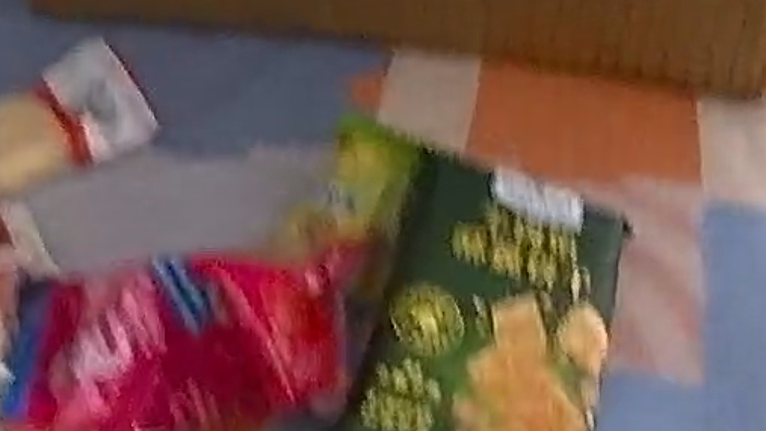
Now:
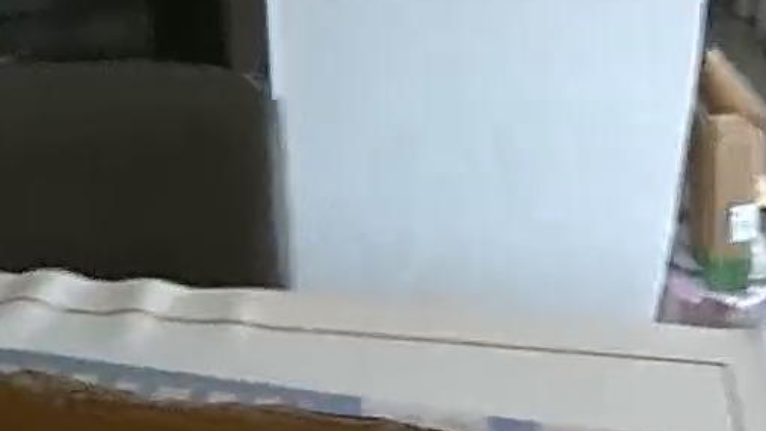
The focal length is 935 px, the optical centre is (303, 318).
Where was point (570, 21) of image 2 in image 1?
out of view
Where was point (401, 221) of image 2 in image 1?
out of view
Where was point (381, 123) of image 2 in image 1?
out of view
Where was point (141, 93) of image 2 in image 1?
out of view
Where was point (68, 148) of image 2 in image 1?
out of view
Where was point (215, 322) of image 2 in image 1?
out of view
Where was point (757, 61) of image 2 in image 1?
out of view
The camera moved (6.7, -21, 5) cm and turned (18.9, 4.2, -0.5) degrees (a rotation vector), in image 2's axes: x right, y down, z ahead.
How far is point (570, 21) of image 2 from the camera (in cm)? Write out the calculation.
In image 1: out of view, so can't triangulate
Depth by eye ≈ 116.2 cm
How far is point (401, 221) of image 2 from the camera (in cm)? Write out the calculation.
In image 1: out of view, so can't triangulate
Depth by eye ≈ 138.0 cm
